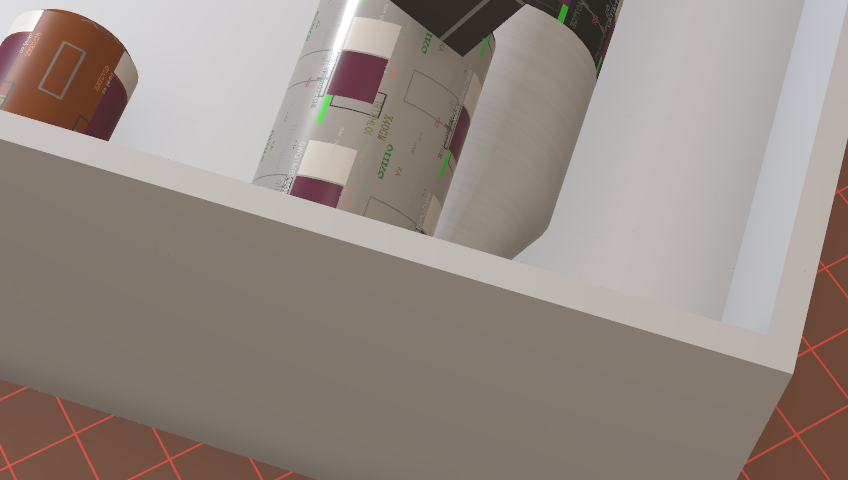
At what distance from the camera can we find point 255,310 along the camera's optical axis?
22.37 inches

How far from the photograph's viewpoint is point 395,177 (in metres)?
0.604

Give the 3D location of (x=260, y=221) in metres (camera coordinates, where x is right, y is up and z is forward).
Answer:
(-0.052, 0.006, 0.510)

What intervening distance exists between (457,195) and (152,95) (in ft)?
0.633

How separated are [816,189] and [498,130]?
19.3 centimetres

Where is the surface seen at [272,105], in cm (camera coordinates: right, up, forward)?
(-7.4, 6.6, 78.8)

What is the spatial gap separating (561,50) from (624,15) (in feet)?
0.394

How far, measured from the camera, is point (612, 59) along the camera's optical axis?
807mm

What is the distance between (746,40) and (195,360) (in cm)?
34.8

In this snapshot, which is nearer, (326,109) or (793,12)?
(326,109)

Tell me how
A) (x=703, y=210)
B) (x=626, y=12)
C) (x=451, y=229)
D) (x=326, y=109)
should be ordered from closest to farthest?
(x=326, y=109) → (x=451, y=229) → (x=703, y=210) → (x=626, y=12)

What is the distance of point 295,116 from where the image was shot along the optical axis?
0.617 m

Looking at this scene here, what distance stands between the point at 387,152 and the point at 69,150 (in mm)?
133

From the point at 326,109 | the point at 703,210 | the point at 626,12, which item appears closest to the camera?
the point at 326,109

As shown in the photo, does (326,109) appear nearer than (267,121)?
Yes

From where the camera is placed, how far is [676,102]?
2.608 feet

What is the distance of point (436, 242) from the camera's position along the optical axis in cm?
50.4

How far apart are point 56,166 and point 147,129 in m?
0.259

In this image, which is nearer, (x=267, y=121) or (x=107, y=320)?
(x=107, y=320)

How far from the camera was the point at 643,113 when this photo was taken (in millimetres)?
791

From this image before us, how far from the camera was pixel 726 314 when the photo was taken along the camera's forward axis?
71.3 cm

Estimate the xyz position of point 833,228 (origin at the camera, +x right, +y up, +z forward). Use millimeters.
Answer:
(195, 5, 765)

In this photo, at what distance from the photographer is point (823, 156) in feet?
1.716
